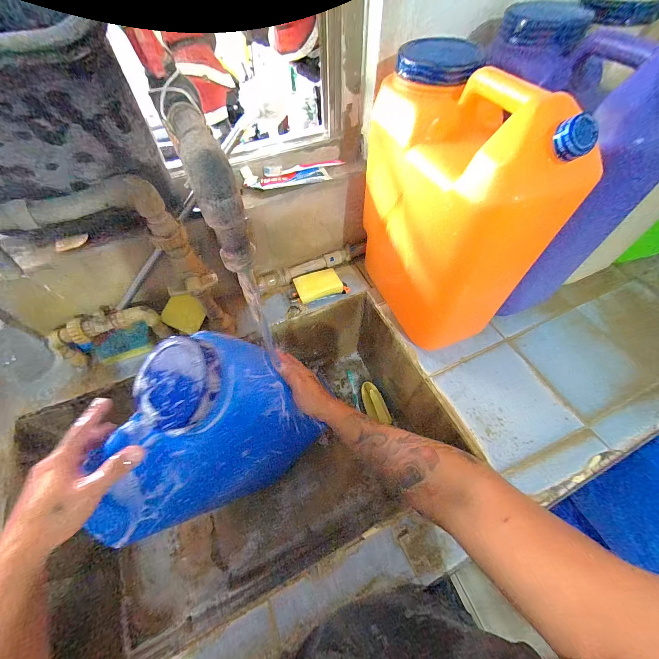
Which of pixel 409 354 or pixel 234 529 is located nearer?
pixel 409 354

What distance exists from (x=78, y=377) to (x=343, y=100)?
761mm

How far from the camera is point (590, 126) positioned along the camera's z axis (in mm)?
272

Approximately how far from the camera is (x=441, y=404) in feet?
1.840

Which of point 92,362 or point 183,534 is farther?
point 183,534

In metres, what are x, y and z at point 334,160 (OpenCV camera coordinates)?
(0.012, -0.367, 0.626)

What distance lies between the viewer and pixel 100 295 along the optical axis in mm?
568

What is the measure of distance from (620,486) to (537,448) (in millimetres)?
432

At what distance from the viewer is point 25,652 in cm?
23.7

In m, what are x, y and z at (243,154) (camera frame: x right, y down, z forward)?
(-0.169, -0.342, 0.564)

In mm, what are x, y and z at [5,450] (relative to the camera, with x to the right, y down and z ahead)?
(-593, 221, 528)

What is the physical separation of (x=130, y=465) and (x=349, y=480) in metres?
0.544

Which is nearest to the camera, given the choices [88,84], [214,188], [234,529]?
[214,188]

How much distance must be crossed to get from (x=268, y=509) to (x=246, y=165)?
2.540 feet

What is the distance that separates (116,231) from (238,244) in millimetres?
394

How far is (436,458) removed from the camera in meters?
0.351

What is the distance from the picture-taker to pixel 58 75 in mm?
207

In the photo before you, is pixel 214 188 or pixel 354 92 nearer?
pixel 214 188

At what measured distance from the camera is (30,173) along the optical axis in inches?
11.97

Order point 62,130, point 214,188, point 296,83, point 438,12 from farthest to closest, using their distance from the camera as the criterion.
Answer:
point 296,83
point 438,12
point 62,130
point 214,188

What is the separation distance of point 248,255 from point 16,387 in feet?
2.149

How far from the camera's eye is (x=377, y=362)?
0.818 metres

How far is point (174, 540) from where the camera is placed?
0.686 m
